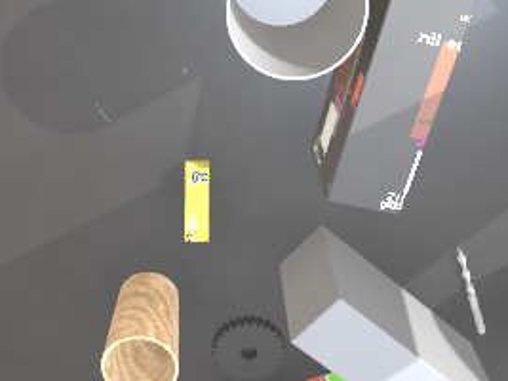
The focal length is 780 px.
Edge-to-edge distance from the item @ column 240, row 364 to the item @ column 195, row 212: 0.07 m
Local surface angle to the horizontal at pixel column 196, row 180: 1 degree
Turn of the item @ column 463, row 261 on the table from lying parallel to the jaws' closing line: 70 degrees
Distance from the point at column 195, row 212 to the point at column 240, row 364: 0.13 m
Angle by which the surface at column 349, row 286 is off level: 90 degrees
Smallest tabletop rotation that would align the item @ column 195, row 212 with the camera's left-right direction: 88 degrees
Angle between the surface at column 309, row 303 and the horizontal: 90 degrees
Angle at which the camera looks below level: 63 degrees
